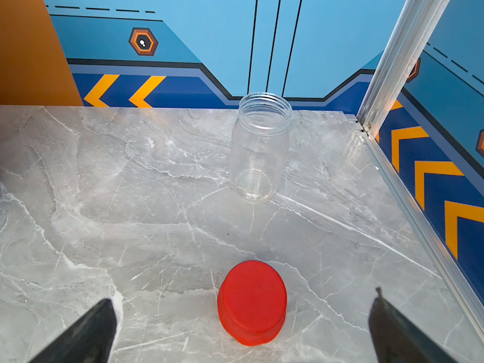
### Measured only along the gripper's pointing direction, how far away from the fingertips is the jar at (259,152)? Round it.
Something like 22 cm.

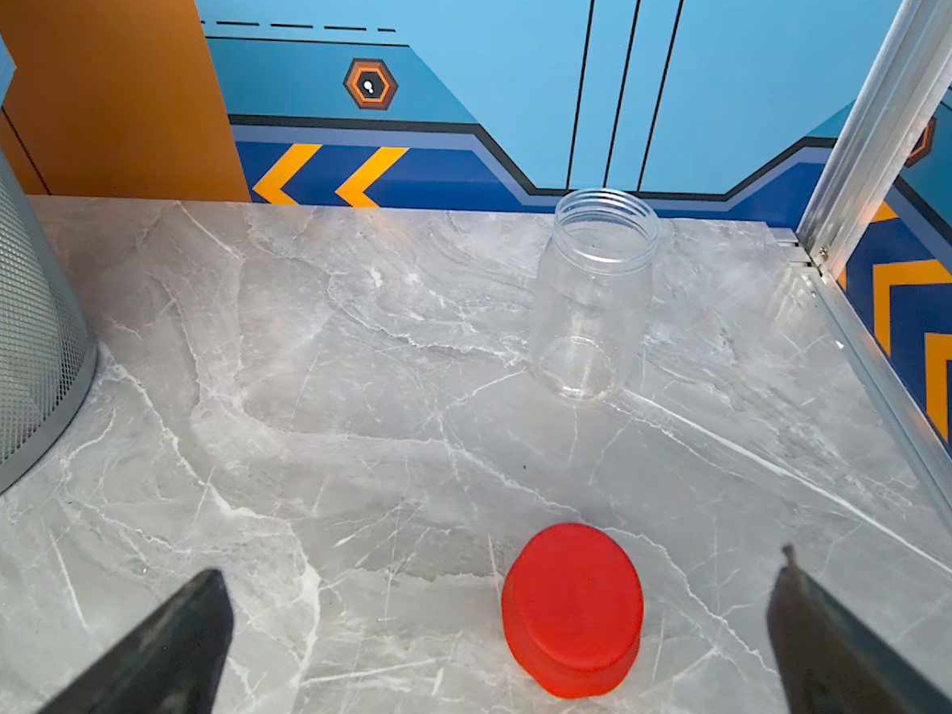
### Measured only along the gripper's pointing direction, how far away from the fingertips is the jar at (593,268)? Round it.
Something like 22 cm.

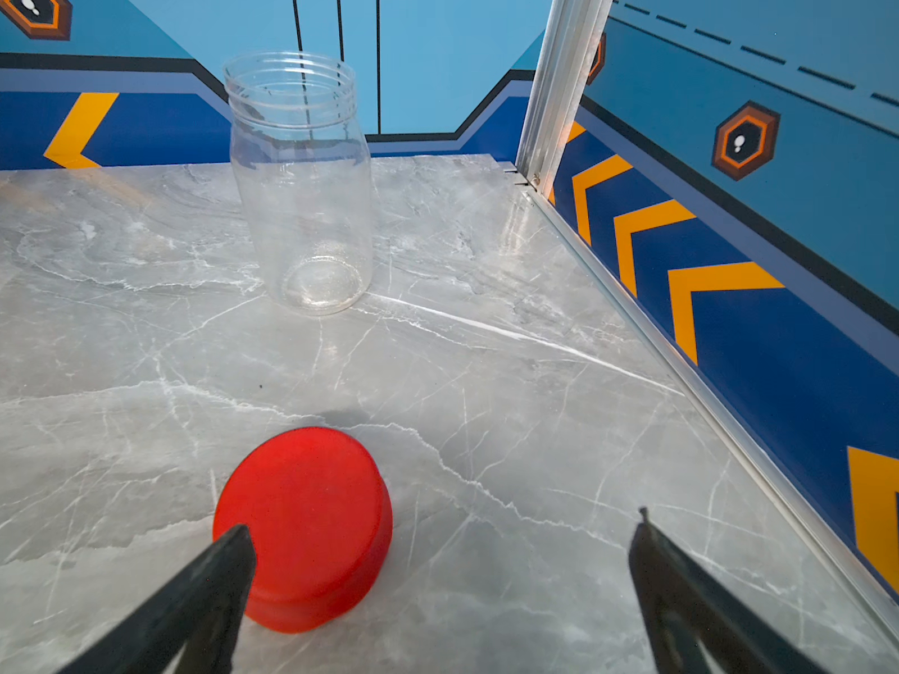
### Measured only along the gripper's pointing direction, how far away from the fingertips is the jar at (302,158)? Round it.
Something like 14 cm.

